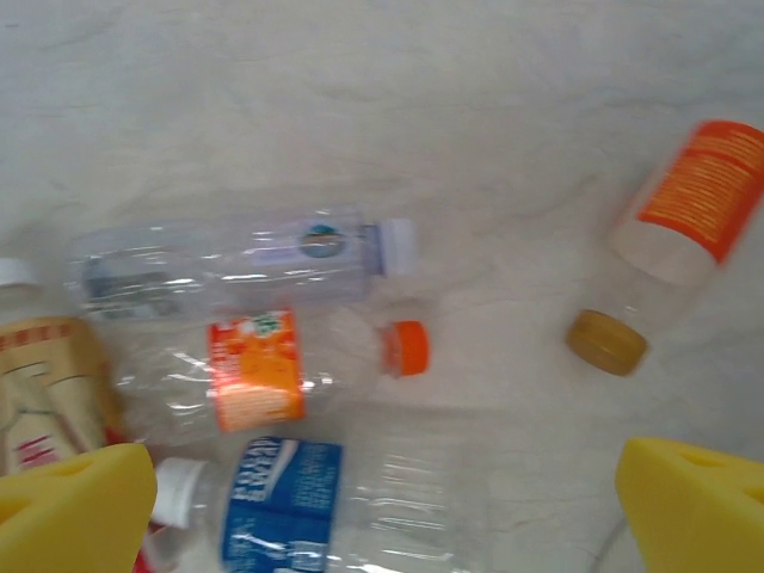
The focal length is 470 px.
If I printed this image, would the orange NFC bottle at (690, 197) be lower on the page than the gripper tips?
Nope
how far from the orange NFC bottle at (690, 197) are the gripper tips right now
23.7 centimeters
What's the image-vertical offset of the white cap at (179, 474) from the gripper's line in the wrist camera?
Down 10.5 centimeters
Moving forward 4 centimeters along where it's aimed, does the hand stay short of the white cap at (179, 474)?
Yep
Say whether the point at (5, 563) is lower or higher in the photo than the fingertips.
Lower
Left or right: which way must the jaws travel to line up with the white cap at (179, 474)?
Left
